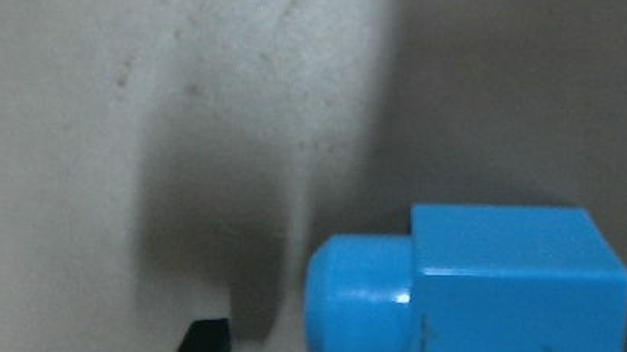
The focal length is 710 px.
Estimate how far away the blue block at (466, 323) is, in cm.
12.8
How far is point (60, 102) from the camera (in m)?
0.147
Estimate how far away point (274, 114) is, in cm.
14.9
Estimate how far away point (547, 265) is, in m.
0.127
